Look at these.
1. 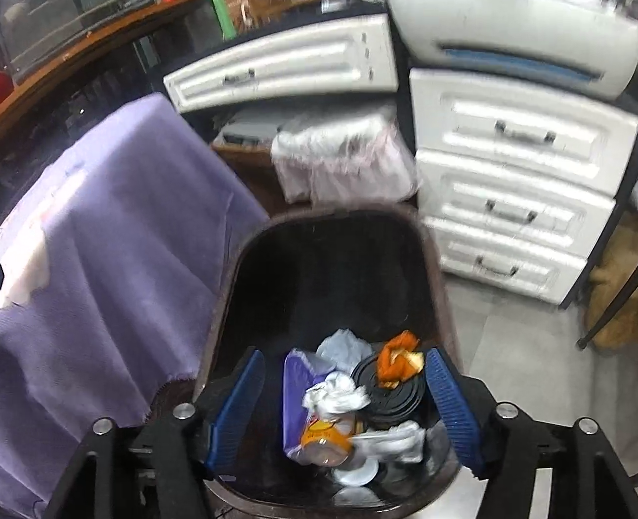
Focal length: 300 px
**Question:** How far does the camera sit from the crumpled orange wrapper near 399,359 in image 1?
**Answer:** 292 mm

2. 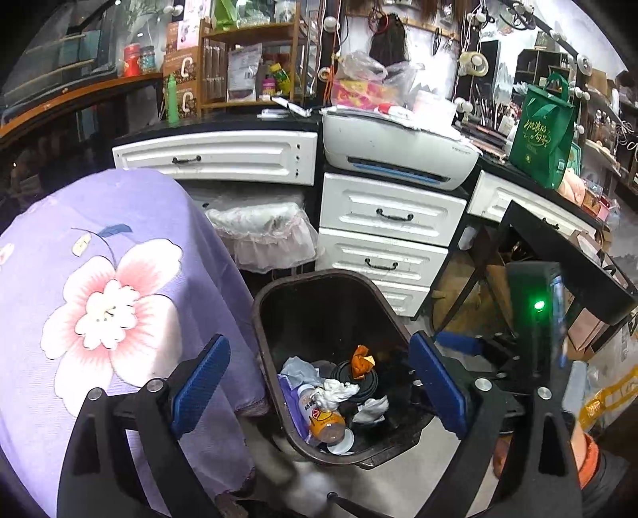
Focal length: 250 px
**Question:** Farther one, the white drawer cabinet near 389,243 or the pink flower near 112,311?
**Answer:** the white drawer cabinet

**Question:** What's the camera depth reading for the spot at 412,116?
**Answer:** 479 mm

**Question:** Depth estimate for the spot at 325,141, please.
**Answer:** 551 mm

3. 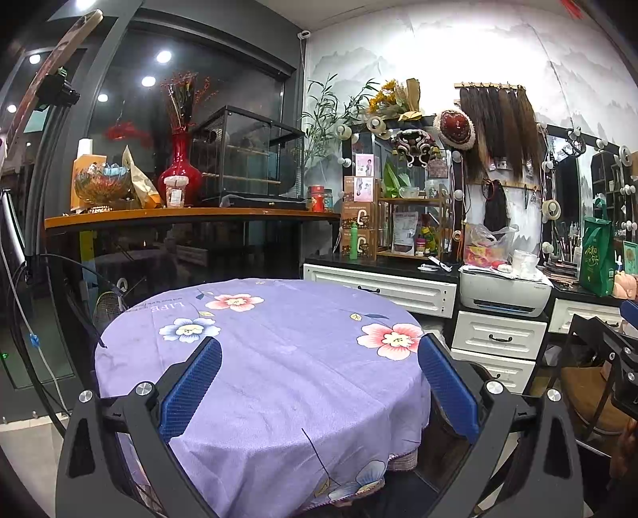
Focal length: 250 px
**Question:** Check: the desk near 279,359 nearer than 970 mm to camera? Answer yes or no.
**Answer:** yes

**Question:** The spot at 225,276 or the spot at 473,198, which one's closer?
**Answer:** the spot at 473,198

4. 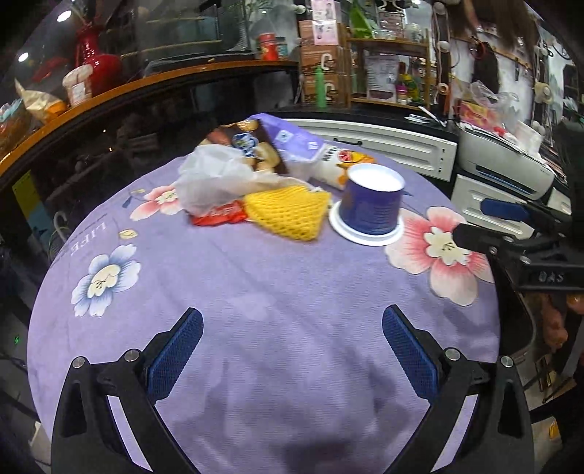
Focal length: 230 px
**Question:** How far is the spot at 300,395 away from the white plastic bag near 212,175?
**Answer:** 236 mm

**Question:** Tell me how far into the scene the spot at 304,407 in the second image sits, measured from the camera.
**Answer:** 393 mm

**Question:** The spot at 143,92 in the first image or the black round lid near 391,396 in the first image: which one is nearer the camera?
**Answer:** the black round lid near 391,396 in the first image

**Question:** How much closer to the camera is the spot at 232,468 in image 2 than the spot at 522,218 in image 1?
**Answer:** 376 mm

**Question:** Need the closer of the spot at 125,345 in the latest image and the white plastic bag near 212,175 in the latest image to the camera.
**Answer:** the spot at 125,345 in the latest image

